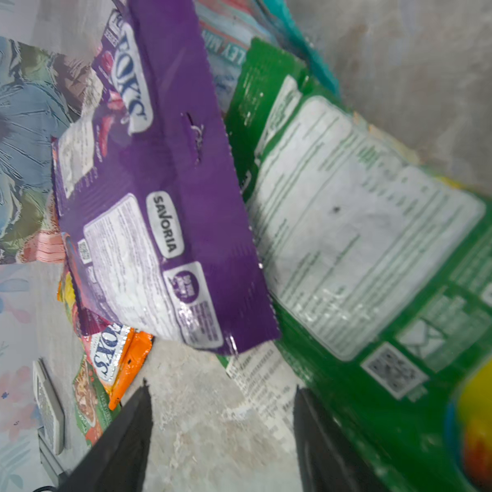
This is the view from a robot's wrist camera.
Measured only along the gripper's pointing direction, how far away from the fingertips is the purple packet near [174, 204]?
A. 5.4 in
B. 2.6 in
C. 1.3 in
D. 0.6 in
C

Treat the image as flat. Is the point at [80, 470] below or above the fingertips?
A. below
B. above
A

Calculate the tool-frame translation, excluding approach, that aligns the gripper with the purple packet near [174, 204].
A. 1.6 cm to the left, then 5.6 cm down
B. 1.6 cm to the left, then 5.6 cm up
B

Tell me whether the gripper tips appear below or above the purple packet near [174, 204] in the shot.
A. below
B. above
A

